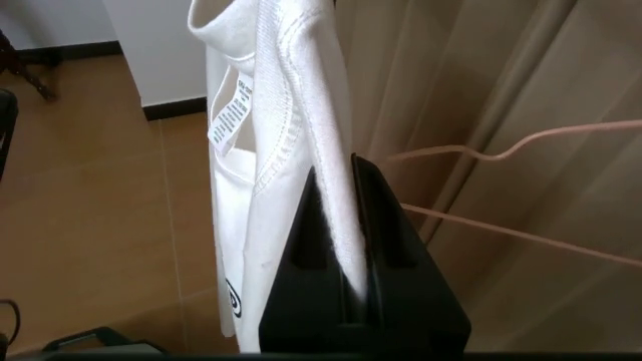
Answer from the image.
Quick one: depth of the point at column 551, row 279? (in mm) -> Looks like 675 millimeters.
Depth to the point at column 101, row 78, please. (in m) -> Maybe 1.975 meters.
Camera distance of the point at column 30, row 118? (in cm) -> Estimated at 170.5 centimeters.
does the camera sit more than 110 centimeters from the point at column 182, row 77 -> yes
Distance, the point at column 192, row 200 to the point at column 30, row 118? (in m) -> Straight line: 1.126 meters.
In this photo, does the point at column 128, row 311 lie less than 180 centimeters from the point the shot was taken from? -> yes
